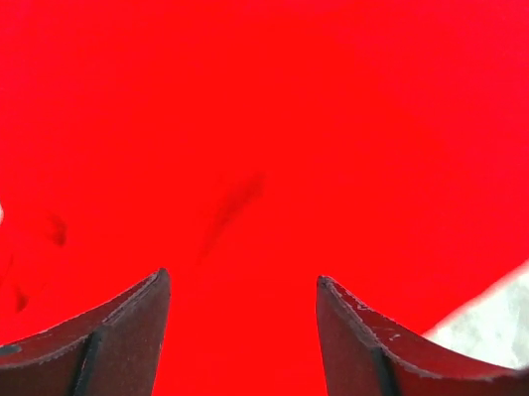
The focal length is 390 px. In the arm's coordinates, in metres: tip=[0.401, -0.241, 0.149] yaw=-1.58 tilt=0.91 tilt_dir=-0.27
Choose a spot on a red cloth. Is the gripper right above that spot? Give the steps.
Red cloth: pixel (251, 145)
Where the gripper would land: (193, 260)
Error right in the image ≈ 0.039 m
Error up in the image ≈ 0.080 m
Image right, in the arm's axes = (cos(yaw), sin(yaw)) = (cos(-1.58), sin(-1.58)) = (-0.009, -1.000)
Image up, in the arm's axes = (-sin(yaw), cos(yaw)) = (1.000, -0.009)
Move = error right × image right + error up × image up = 0.039 × (-0.009, -1.000) + 0.080 × (1.000, -0.009) = (0.080, -0.040) m
Target = tip + move = (0.401, -0.241) + (0.080, -0.040) = (0.481, -0.281) m
Distance to move = √(0.080² + (-0.040)²) = 0.089 m
Lined up (within 0.02 m)? 0.089 ≥ 0.02, so no
